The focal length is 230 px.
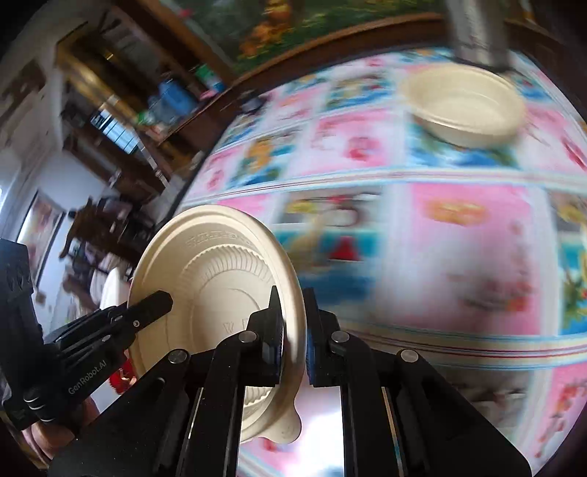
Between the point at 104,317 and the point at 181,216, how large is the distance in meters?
0.111

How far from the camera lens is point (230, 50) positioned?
39.10 inches

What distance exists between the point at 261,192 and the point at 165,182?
206.5cm

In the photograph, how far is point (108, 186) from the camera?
3.547 metres

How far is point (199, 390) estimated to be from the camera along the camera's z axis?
60 millimetres

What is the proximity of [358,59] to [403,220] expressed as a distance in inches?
17.51

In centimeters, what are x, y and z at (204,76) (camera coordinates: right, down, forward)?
(-54.4, -103.6, 108.0)

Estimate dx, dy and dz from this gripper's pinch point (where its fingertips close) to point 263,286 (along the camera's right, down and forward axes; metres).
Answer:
(-0.019, -0.006, 0.015)

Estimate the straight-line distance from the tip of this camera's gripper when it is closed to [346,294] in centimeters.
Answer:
6.0

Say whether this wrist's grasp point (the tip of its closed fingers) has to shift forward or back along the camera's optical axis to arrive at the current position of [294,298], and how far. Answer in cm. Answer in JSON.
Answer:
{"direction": "back", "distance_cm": 3.8}

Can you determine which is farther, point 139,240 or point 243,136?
point 139,240

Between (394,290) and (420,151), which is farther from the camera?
(420,151)

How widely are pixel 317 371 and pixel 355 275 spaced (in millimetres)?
118

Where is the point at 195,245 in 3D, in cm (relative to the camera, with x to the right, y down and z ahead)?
(-7.0, 0.4, 15.7)

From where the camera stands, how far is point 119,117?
1516mm

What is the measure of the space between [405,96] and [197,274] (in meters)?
0.259

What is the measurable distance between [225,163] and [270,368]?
1.392 feet

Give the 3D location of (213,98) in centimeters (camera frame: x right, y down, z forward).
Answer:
(-50.8, -93.3, 121.7)

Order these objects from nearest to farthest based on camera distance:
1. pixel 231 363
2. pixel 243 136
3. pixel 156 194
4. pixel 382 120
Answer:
pixel 231 363, pixel 382 120, pixel 243 136, pixel 156 194

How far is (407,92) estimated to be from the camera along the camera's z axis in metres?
0.179

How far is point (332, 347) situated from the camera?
73mm

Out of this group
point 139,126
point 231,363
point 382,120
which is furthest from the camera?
point 139,126

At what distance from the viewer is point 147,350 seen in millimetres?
140

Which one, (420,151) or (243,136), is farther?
(243,136)

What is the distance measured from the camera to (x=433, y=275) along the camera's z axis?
5.47 inches

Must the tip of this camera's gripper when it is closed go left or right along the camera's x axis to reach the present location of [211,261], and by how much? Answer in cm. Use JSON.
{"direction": "left", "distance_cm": 6.0}

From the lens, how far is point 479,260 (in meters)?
0.121
